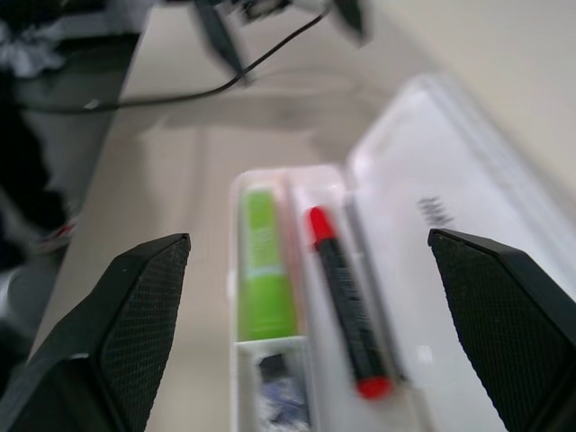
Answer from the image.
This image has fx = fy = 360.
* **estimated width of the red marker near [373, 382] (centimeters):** 1.5
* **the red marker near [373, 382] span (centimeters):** 12.1
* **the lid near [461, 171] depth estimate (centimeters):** 18.2
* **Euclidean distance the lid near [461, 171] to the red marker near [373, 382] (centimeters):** 11.4
